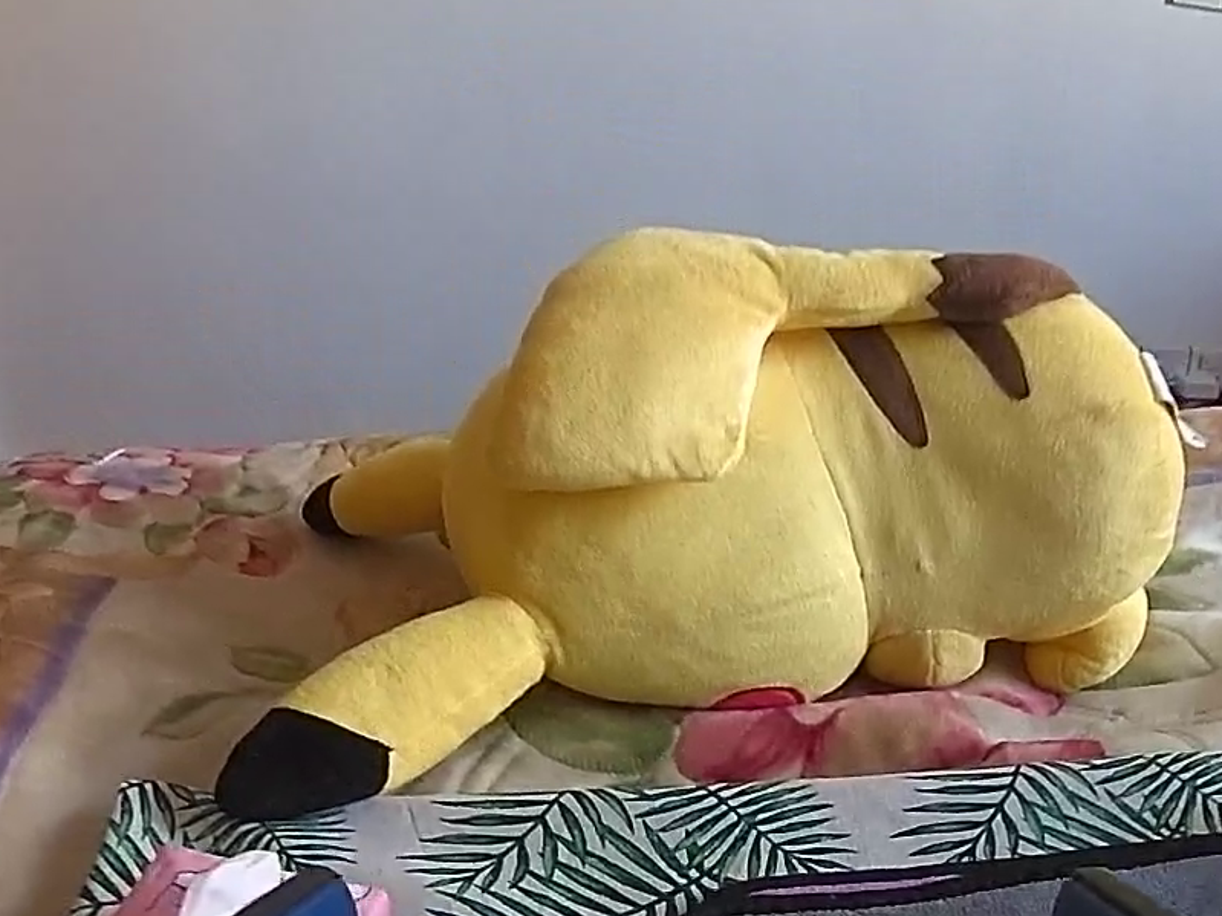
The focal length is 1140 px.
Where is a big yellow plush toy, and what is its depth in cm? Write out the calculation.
Position in the image: (741, 461)
Edge pixels: (636, 231), (712, 702)
Span in pixels = sqrt((712 - 636)**2 + (702 - 231)**2) = 477 px
Real span ~ 22.3 cm
Distance = focal length * real span / span in pixels = 1140 * 22.3 / 477 = 53.3 cm
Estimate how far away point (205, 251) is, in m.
1.387
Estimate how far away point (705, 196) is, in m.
1.400
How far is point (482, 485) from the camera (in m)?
0.509
